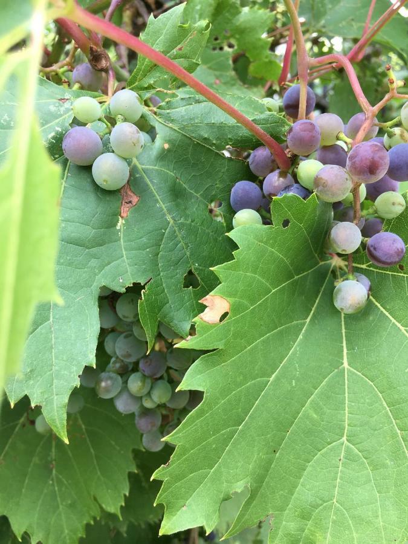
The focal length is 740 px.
**How wide is the purple grape @ x=367, y=162, for grasping purposes (inches)?**
0.4 inches

**Tell me how long the brown spot on leaf @ x=127, y=200 is, end to end. Report lengths in inches.**
0.4 inches

**Find the true width of the grape cluster @ x=140, y=369. Report lengths in inches.**
2.3 inches

**How wide does the brown spot on leaf @ x=127, y=200 measure (inches)?**
0.2 inches

**Hey, how wide's the unripe green grape @ x=110, y=171 (inches)?**
0.4 inches

